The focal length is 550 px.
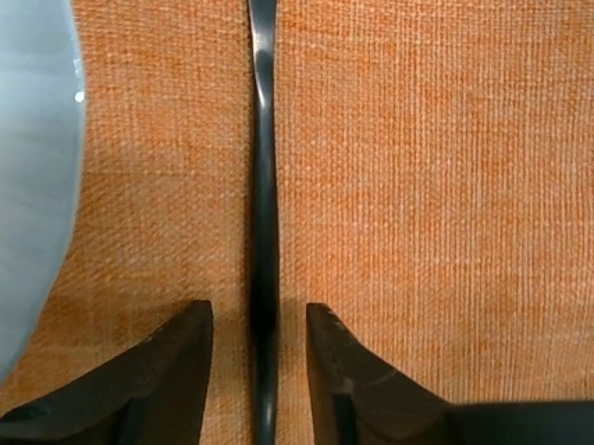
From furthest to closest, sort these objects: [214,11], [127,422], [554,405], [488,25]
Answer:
[488,25]
[214,11]
[127,422]
[554,405]

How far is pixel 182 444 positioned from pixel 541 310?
0.120 m

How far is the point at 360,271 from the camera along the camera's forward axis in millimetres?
160

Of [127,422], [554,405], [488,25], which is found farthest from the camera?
[488,25]

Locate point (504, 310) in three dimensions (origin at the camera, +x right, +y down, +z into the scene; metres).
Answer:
(0.065, 0.028, 0.170)

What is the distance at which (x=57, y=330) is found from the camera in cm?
13.7

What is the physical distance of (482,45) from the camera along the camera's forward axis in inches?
6.25

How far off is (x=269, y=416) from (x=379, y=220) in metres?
0.065

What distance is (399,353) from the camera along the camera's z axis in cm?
16.5

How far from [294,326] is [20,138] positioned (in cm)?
8.8

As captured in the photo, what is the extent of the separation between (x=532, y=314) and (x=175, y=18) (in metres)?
0.136

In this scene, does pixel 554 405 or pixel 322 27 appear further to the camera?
pixel 322 27

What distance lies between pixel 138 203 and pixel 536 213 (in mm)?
118

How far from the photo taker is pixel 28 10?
3.80 inches

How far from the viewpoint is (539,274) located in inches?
6.71

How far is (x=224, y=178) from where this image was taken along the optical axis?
0.145 meters

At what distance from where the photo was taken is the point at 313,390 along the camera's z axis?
4.99 inches

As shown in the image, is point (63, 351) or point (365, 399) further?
point (63, 351)

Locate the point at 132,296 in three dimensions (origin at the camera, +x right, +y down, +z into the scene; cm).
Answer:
(-4.3, 2.0, 14.2)

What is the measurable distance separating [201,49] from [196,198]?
0.122ft

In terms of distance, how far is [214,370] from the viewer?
0.152m

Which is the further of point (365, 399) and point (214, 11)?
point (214, 11)

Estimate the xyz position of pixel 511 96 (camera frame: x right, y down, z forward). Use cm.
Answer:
(6.3, -3.7, 16.3)
